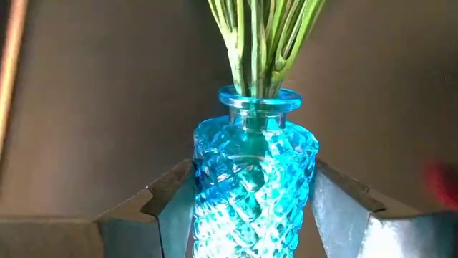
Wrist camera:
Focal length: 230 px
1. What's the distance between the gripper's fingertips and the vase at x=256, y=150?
Estimated at 30 mm.
